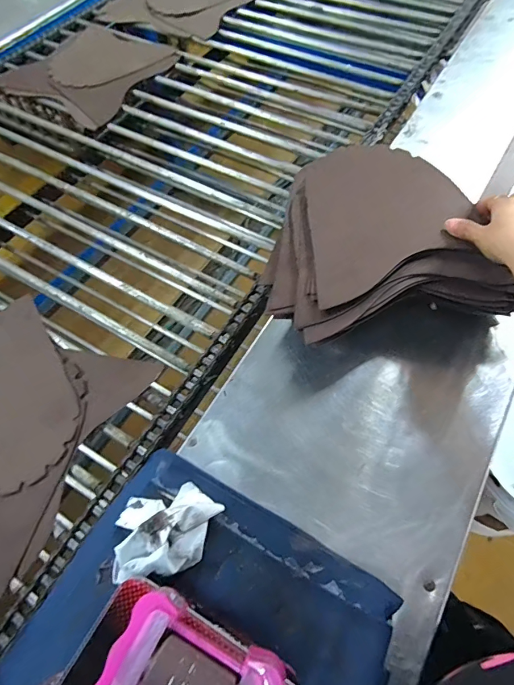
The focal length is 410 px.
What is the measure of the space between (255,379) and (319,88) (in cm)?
65.4

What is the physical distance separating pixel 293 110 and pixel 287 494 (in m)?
0.71

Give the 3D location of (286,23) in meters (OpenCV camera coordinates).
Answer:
(0.070, -0.752, 0.973)

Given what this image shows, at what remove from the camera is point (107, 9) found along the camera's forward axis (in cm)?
102.7

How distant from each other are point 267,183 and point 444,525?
553 mm

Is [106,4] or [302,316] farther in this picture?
[106,4]

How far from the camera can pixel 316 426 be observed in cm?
47.5

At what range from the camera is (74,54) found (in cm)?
89.0

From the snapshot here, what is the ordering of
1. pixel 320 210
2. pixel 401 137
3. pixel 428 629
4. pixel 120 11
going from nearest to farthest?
pixel 428 629 < pixel 320 210 < pixel 401 137 < pixel 120 11

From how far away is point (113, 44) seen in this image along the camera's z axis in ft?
2.96

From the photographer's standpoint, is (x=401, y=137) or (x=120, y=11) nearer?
(x=401, y=137)

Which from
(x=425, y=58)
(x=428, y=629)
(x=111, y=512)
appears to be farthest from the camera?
(x=425, y=58)

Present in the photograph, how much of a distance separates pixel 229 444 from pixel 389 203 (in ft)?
1.16

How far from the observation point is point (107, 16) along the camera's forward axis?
1.01 meters

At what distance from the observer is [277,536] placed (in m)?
0.41

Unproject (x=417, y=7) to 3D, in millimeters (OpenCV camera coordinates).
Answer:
(382, -799, 986)

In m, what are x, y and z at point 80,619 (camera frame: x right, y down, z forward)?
(-0.158, 0.249, 0.371)

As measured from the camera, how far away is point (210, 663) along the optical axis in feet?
0.87

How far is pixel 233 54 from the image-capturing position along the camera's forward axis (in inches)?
36.07

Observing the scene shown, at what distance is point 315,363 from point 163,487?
0.740ft

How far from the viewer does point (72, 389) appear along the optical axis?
514 mm

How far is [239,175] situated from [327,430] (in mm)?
468

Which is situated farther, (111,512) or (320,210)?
(320,210)
